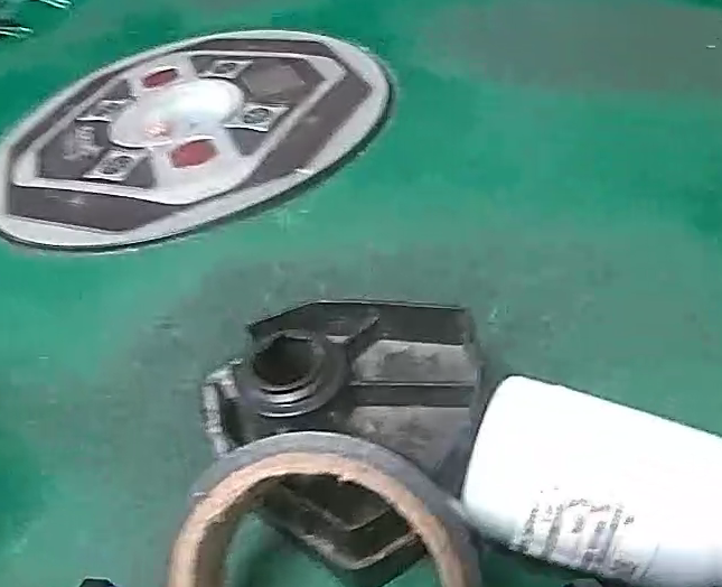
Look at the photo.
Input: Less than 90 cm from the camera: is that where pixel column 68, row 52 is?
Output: Yes
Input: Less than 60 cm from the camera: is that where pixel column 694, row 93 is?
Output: Yes
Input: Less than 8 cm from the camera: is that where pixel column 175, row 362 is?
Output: No
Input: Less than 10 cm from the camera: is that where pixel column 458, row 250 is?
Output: No
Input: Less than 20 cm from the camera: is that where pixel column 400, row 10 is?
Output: No
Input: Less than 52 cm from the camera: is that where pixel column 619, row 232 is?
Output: Yes
